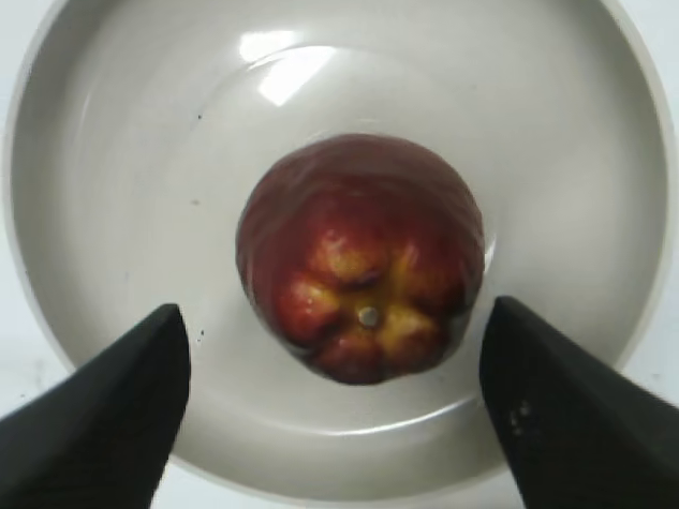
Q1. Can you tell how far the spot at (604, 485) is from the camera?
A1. About 3.0 in.

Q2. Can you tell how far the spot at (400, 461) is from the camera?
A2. About 8.5 in.

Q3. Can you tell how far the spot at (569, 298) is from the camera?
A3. About 8.0 in.

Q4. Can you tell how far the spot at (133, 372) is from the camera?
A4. About 3.6 in.

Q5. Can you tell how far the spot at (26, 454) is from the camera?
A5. About 2.6 in.

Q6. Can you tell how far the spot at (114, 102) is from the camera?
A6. About 7.6 in.

